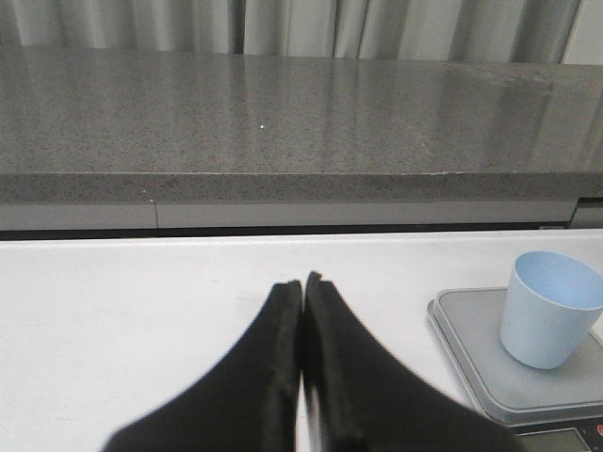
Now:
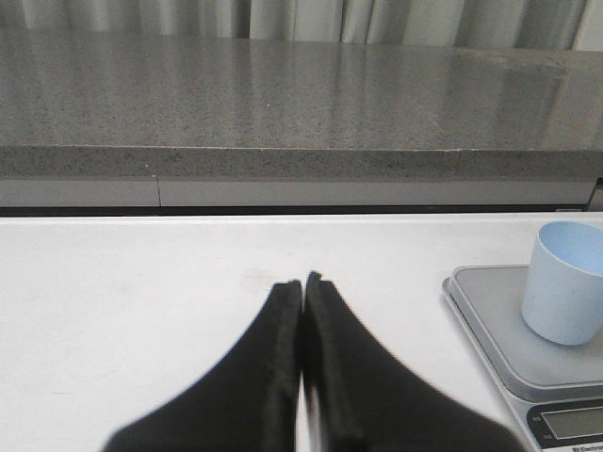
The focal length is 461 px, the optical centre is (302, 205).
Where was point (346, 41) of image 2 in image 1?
[338, 57]
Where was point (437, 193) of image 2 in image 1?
[425, 213]
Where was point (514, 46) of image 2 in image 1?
[508, 60]
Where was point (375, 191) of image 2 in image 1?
[365, 212]
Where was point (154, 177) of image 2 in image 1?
[151, 201]
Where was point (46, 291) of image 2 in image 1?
[49, 316]
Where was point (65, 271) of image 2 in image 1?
[66, 296]
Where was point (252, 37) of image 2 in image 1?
[247, 52]
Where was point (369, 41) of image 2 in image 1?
[361, 57]
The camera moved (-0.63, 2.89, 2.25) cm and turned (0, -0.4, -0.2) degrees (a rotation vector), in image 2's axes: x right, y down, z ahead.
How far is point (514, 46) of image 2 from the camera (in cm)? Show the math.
Match in image 1: (508, 60)
Lens distortion: small
Without the rotation = (508, 60) rotated by (0, 0.4, 0.2) degrees = (512, 60)
Disparity in y = 60 - 46 = 14 px
Pixels from centre = 60 - 205 = -145 px
Depth = (focal length × move down - pixels from centre × move ahead) / disparity = (461 × 2.89 - (-145) × 2.25) / 14 = (1332.29 - (-326.25)) / 14 = 1658.54 / 14 = 118.5 cm
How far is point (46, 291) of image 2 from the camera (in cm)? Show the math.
Match in image 1: (49, 316)
Lens distortion: small
Without the rotation = (49, 316) rotated by (0, 0.4, 0.2) degrees = (53, 315)
Disparity in y = 315 - 291 = 24 px
Pixels from centre = 315 - 205 = 110 px
Depth = (focal length × move down - pixels from centre × move ahead) / disparity = (461 × 2.89 - 110 × 2.25) / 24 = (1332.29 - 247.5) / 24 = 1084.79 / 24 = 45.2 cm
